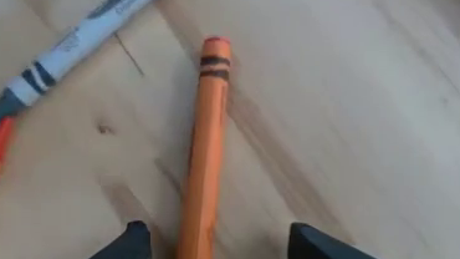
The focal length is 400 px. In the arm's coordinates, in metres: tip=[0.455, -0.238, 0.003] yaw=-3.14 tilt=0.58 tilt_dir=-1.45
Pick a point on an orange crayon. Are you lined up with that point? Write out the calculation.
Orange crayon: pixel (197, 183)
Where the gripper would land: (227, 240)
Offset right in the image ≈ -0.009 m
Offset up in the image ≈ 0.015 m
Image right, in the arm's axes = (cos(yaw), sin(yaw)) = (cos(-3.14), sin(-3.14)) = (-1.000, -0.002)
Image up, in the arm's axes = (-sin(yaw), cos(yaw)) = (0.002, -1.000)
Move = offset right · image right + offset up · image up = -0.009 · (-1.000, -0.002) + 0.015 · (0.002, -1.000) = (0.009, -0.015) m
New position = tip + move = (0.455, -0.238) + (0.009, -0.015) = (0.464, -0.253) m
Length of the move = √(0.009² + (-0.015)²) = 0.017 m
Lined up (within 0.02 m)? 0.017 < 0.02, so yes
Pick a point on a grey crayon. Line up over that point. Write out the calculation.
Grey crayon: pixel (98, 25)
Where the gripper would land: (227, 240)
Offset right in the image ≈ -0.039 m
Offset up in the image ≈ 0.064 m
Image right, in the arm's axes = (cos(yaw), sin(yaw)) = (cos(-3.14), sin(-3.14)) = (-1.000, -0.002)
Image up, in the arm's axes = (-sin(yaw), cos(yaw)) = (0.002, -1.000)
Move = offset right · image right + offset up · image up = -0.039 · (-1.000, -0.002) + 0.064 · (0.002, -1.000) = (0.039, -0.064) m
New position = tip + move = (0.455, -0.238) + (0.039, -0.064) = (0.494, -0.302) m
Length of the move = √(0.039² + (-0.064)²) = 0.075 m
Lined up already (within 0.02 m)? 0.075 ≥ 0.02, so no
